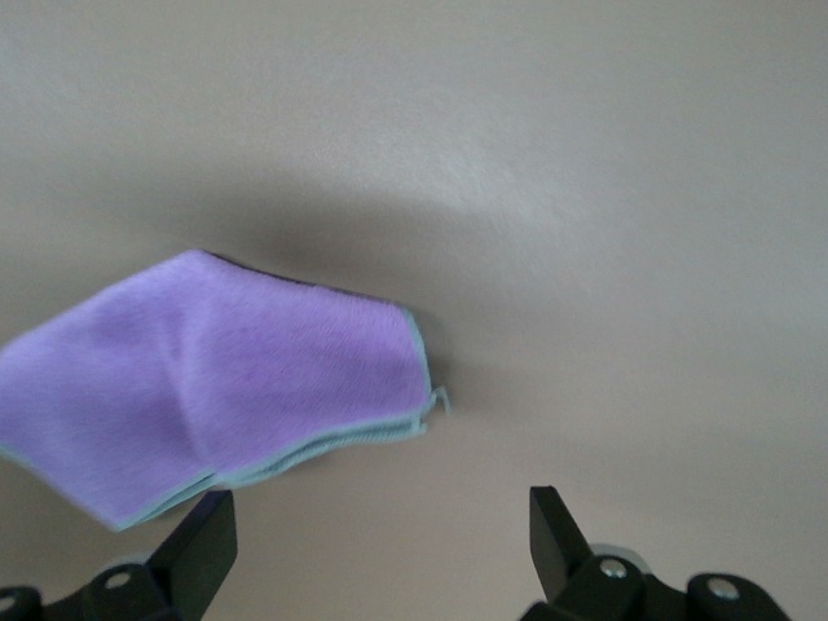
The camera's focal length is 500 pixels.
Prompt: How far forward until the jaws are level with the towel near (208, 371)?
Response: Roughly 0.097 metres.

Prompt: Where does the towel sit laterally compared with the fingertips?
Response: It comes to 0.096 metres left.

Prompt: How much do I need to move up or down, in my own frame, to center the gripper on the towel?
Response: Jog 0.018 metres up.

